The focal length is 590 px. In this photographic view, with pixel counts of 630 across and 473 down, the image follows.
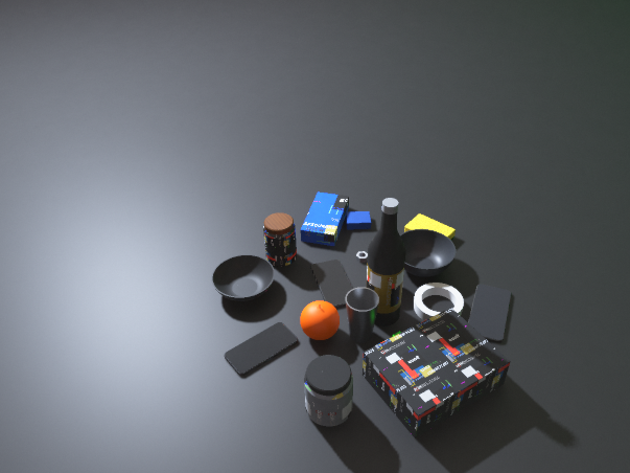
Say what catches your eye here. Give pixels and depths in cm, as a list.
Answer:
- bottle [387, 265]: 115.0 cm
- cup [359, 318]: 117.0 cm
- jar [328, 390]: 101.1 cm

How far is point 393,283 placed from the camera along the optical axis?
3.884 ft

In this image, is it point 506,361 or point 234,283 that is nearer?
point 506,361

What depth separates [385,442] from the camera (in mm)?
1050

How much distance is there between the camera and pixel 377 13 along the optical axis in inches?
109.25

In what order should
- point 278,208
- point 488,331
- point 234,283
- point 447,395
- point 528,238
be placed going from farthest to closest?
point 278,208 → point 528,238 → point 234,283 → point 488,331 → point 447,395

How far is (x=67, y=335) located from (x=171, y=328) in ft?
0.73

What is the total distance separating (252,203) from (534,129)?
3.150 feet

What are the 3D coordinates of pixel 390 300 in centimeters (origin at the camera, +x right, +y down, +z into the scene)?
(15.6, 13.3, 121.4)

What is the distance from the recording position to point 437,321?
46.19 inches

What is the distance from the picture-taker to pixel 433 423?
1.06m

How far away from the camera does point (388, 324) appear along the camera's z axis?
126.1 cm

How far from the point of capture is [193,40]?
256.2cm

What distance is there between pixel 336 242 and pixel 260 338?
0.36 metres

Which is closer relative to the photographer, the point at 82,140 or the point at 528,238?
the point at 528,238

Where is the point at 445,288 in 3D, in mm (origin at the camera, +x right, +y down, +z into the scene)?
(292, 116, 1313)

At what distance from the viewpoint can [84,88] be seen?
7.259 ft

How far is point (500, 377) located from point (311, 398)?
36.7 cm
